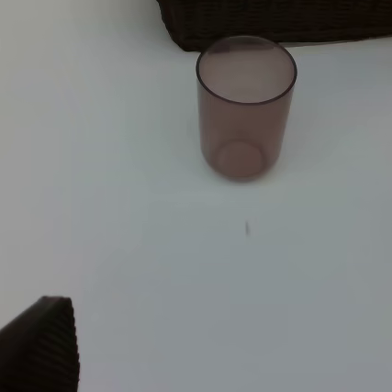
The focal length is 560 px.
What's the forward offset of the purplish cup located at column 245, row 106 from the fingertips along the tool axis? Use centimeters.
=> around 23.9 centimeters
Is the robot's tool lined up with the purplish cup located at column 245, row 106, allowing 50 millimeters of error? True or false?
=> true
